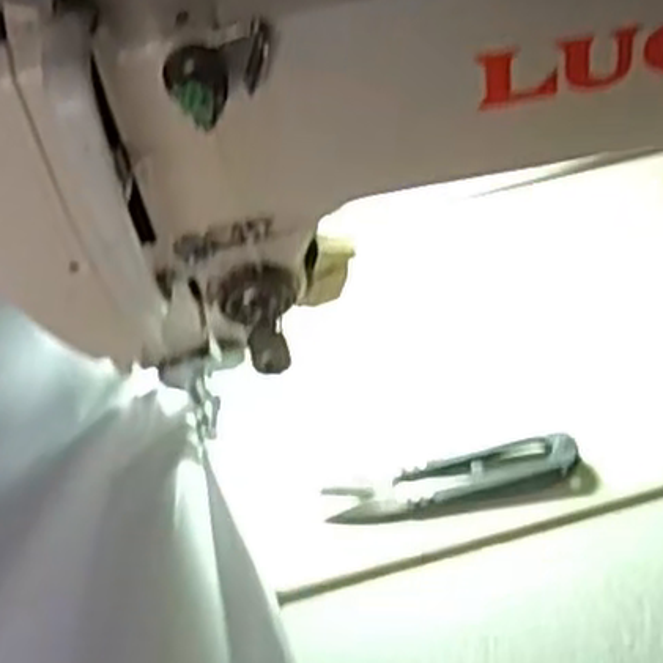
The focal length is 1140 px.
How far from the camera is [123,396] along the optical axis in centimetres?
48.2

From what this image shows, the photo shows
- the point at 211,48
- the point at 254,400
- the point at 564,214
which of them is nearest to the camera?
the point at 211,48

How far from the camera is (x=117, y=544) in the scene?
44.0cm

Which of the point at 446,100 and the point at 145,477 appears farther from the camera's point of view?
the point at 145,477

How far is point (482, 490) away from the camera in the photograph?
1.454ft

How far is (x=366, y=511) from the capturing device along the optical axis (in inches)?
17.58

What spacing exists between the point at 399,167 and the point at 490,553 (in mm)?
166

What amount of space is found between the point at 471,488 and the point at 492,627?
5.6 centimetres

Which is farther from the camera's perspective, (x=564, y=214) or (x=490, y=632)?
(x=564, y=214)

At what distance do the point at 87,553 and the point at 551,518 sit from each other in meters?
0.177

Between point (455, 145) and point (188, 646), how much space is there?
8.00 inches

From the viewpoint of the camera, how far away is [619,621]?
1.335 ft

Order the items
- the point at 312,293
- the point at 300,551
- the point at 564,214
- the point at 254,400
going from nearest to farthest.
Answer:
1. the point at 312,293
2. the point at 300,551
3. the point at 254,400
4. the point at 564,214

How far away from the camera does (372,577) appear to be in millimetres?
428

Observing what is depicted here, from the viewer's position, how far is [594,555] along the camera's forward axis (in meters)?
0.423

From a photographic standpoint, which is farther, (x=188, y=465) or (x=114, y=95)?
(x=188, y=465)

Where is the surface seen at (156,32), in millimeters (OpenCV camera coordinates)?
(-45, -77, 298)

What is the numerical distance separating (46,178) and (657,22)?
0.580 feet

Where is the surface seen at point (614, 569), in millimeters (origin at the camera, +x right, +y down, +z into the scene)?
(106, 89, 419)

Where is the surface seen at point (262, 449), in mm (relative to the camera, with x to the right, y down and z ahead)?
(-28, 49, 477)

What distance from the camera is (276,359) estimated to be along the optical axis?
0.347m

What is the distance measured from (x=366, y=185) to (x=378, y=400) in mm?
197

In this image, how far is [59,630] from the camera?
0.418 meters
